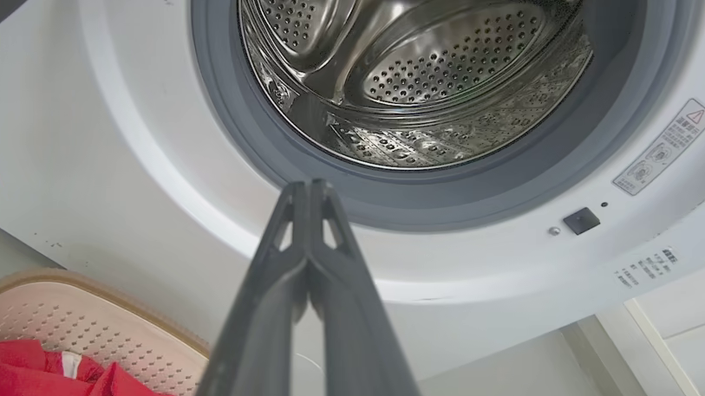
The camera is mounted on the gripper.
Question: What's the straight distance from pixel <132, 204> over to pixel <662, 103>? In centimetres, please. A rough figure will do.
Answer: Around 45 cm

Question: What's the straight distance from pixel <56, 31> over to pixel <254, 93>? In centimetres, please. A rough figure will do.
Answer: Around 16 cm

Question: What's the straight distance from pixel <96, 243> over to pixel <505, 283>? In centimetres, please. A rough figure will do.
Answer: Around 42 cm

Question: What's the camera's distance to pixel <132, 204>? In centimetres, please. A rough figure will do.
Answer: Around 40 cm

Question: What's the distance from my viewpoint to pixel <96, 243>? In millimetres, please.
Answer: Around 441 mm

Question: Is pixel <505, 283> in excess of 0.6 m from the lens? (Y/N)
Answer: N

